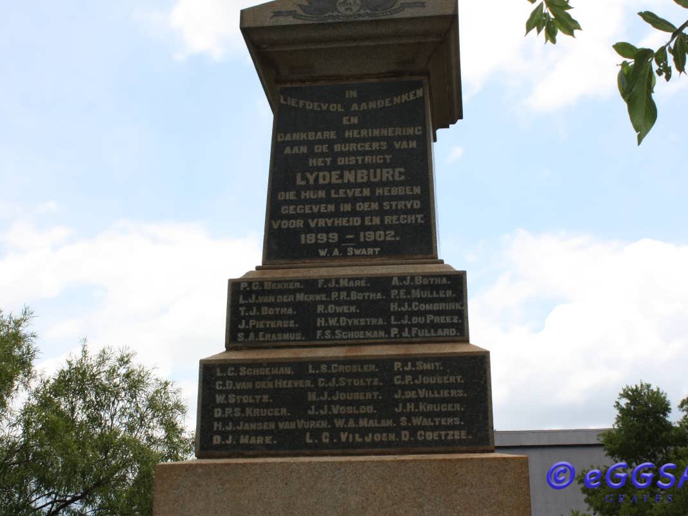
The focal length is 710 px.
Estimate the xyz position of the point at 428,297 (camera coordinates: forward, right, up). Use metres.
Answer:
(6.38, 0.76, -0.36)

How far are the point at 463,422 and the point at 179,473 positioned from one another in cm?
231

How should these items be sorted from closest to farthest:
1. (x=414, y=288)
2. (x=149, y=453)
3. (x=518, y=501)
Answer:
1. (x=518, y=501)
2. (x=414, y=288)
3. (x=149, y=453)

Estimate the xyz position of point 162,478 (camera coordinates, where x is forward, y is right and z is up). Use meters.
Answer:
(5.58, -1.42, -1.73)

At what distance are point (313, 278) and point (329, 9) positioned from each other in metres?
2.97

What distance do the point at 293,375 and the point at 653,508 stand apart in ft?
76.9

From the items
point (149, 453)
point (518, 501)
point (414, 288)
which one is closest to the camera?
point (518, 501)

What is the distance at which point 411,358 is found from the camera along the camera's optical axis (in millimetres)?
5995

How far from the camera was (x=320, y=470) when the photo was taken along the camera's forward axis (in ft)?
18.0

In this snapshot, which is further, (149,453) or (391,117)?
(149,453)

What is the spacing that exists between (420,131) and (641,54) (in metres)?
4.75

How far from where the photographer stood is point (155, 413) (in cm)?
2197

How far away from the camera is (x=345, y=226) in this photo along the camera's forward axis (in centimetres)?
701

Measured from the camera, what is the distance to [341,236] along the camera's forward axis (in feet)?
22.9

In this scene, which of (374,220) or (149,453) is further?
(149,453)

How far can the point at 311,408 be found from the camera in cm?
600

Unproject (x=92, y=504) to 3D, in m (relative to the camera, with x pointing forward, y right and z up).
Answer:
(19.14, -6.74, -6.60)

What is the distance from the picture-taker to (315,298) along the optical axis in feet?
21.4

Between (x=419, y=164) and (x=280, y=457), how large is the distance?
318 centimetres

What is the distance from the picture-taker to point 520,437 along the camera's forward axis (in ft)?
133

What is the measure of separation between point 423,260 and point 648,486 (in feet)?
80.7

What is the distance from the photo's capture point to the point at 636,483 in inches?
1027
